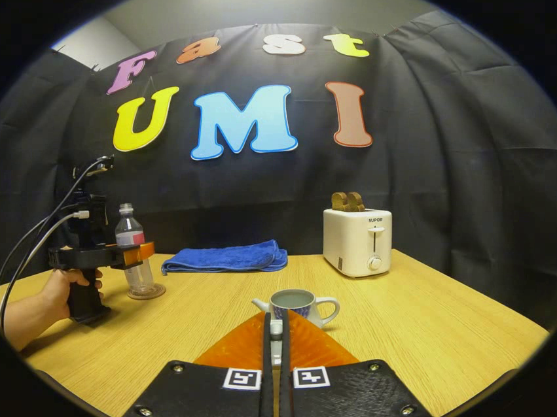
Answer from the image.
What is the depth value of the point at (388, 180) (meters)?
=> Approximately 0.671 meters.
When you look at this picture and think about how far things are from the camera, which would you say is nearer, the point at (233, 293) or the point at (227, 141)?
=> The point at (233, 293).
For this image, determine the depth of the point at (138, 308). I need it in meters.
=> Approximately 0.282 meters.
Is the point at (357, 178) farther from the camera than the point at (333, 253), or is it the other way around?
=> The point at (357, 178).
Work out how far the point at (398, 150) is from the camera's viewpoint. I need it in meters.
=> Approximately 0.671 meters.
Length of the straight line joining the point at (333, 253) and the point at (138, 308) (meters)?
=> Approximately 0.481 meters.
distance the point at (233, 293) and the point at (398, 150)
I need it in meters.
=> Approximately 0.760 meters.
